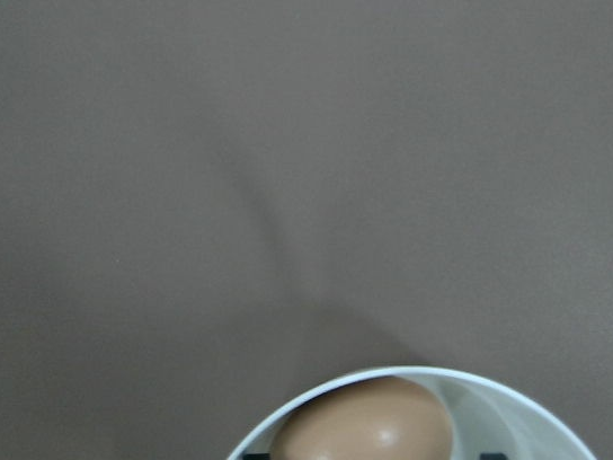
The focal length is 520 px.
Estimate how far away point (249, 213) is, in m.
0.184
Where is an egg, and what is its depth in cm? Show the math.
Position in the image: (385, 417)
Opposite edges: (289, 418), (450, 418)
Size in pixels = 450 - 289 = 161 px
Real size ≈ 5.0 cm
Distance from the camera = focal length * real size / size in pixels = 520 * 5.0 / 161 = 16.1 cm
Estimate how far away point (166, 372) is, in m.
0.180
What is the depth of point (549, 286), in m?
0.192
